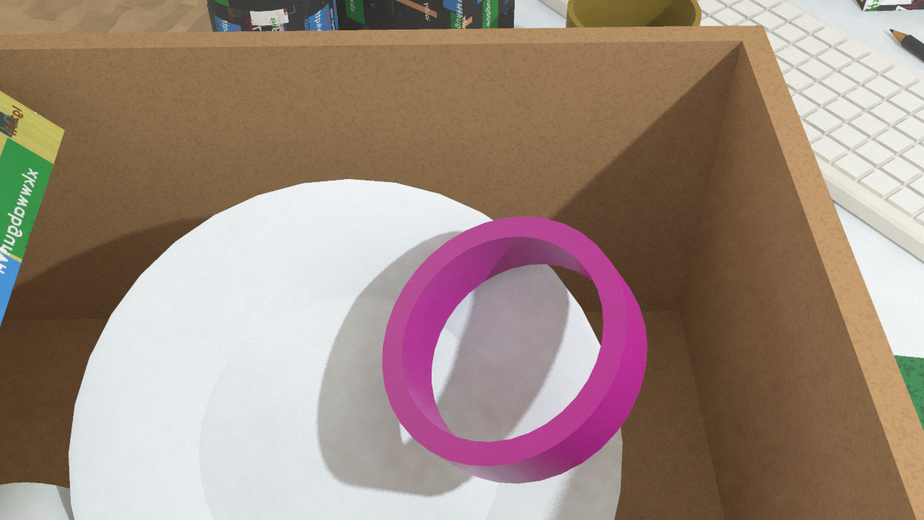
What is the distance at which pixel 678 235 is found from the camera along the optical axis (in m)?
0.48

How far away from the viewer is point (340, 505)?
1.268ft

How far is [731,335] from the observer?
16.76 inches

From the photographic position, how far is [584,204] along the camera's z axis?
1.538 ft

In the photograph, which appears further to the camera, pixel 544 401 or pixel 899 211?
pixel 899 211

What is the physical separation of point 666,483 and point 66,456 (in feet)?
0.91

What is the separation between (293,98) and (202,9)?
1.52 m

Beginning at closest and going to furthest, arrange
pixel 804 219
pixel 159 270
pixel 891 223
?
pixel 804 219, pixel 159 270, pixel 891 223

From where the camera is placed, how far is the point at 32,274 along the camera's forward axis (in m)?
0.50

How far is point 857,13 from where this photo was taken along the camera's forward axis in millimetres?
725

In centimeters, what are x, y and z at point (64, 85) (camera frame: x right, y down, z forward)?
(-16.5, -7.3, 41.6)

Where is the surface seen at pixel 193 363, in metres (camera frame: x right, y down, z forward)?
(-0.104, 0.040, 0.388)

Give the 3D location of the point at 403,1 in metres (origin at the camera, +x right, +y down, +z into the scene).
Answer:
(-0.036, -0.160, 0.620)

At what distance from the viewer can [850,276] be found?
12.38 inches

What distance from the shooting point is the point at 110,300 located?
513 mm

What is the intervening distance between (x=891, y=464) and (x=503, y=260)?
15.8 cm

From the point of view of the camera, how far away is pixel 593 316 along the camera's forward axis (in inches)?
20.57

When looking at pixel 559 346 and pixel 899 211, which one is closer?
pixel 559 346

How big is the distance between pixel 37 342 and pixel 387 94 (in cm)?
23.5

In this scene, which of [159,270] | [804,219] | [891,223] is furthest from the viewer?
[891,223]

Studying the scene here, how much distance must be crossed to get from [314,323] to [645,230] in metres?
0.17

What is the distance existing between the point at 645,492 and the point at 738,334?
0.09 m
